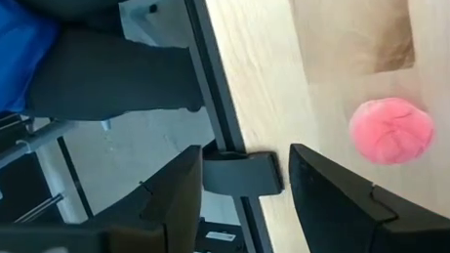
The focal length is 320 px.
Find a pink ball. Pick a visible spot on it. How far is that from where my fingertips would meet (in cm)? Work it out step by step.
Where the fingertips would meet: at (244, 157), depth ≈ 10.9 cm
Pink ball: at (391, 126), depth ≈ 12.3 cm
Forward = object depth - fingertip depth = 12.3 - 10.9 = 1.4 cm
Right of the fingertips ≈ 5.9 cm
Down from the fingertips ≈ -0.9 cm
Straight-line distance = √(forward² + right² + down²) = √(1.4² + 5.9² + (-0.9)²) = 6.1 cm
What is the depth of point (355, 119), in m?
0.137
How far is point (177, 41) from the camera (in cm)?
100.7
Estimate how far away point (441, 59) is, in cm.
12.3
